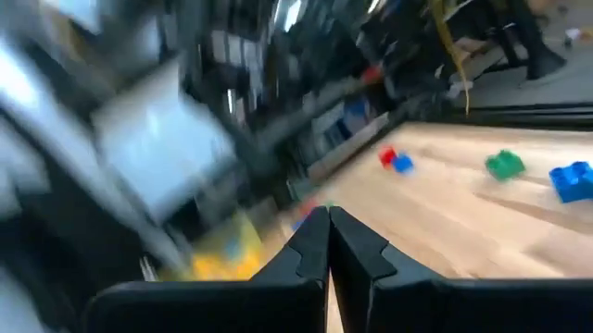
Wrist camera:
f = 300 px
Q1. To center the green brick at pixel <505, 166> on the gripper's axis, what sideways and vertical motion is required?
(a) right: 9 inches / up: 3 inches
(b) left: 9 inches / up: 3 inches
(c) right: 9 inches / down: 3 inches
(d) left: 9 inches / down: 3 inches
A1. c

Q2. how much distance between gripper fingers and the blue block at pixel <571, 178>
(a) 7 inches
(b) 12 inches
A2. b

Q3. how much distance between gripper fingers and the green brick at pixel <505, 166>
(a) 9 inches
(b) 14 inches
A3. b

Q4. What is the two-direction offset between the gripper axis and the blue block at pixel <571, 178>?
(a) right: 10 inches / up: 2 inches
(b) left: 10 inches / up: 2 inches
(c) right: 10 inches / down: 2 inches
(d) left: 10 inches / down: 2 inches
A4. c

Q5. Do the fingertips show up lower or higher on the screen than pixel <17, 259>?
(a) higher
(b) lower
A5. a

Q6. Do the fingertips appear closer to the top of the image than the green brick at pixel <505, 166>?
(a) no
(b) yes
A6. a

